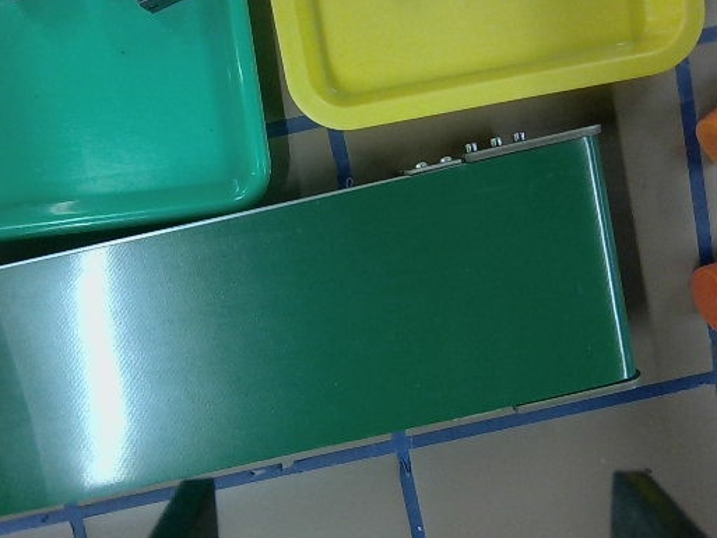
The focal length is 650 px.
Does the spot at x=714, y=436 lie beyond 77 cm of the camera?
no
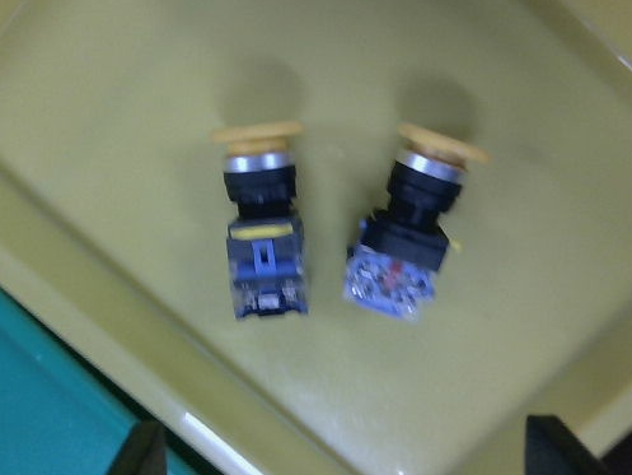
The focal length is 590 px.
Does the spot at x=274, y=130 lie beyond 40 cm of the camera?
no
